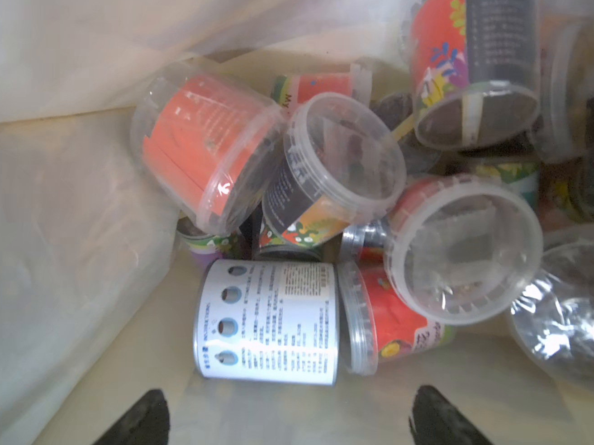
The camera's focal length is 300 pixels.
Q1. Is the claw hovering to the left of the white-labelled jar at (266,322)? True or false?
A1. False.

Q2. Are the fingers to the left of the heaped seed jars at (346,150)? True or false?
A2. True.

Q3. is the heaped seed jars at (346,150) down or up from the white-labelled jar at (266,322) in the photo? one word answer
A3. up

